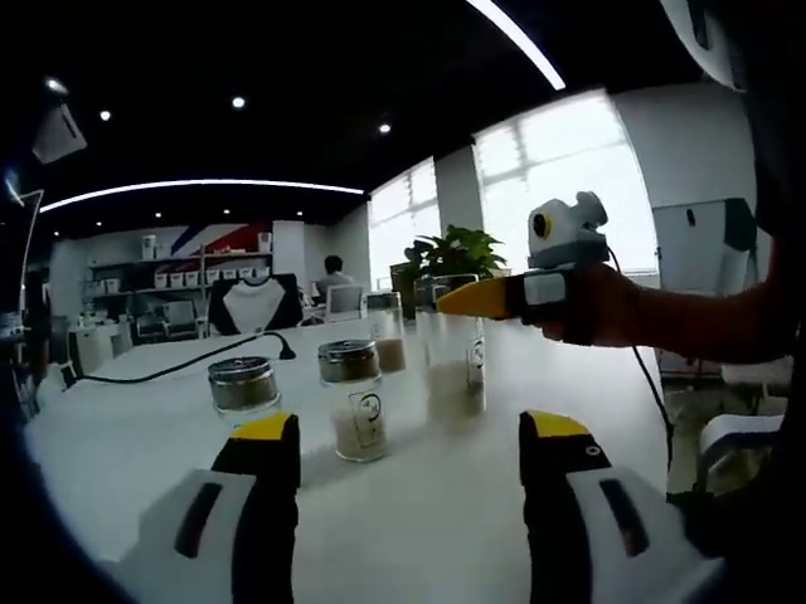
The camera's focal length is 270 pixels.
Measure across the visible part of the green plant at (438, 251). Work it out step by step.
True span ≈ 34.9 cm
Edge pixels: (404, 252), (493, 251)
Apparent span = √((493 - 404)² + (252 - 251)²) = 89 px
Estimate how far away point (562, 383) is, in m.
0.28
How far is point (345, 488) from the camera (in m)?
0.14
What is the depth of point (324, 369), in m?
0.17
